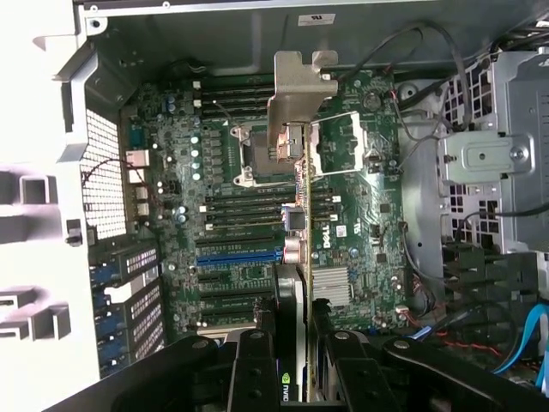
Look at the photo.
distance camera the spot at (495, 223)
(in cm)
I'd say 33.3 cm.
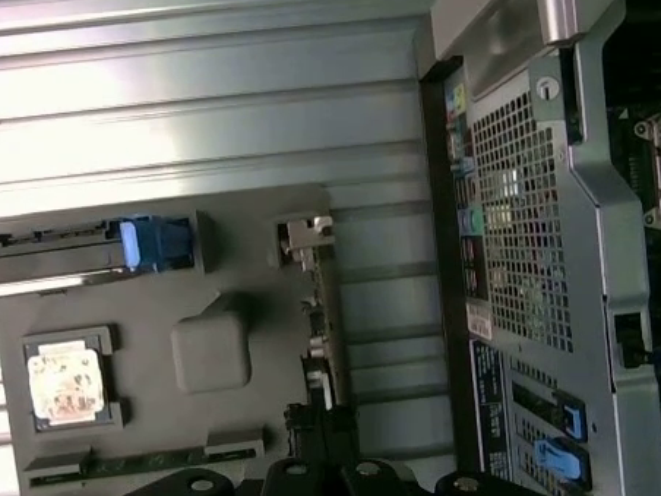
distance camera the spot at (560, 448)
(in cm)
I'd say 24.8 cm.
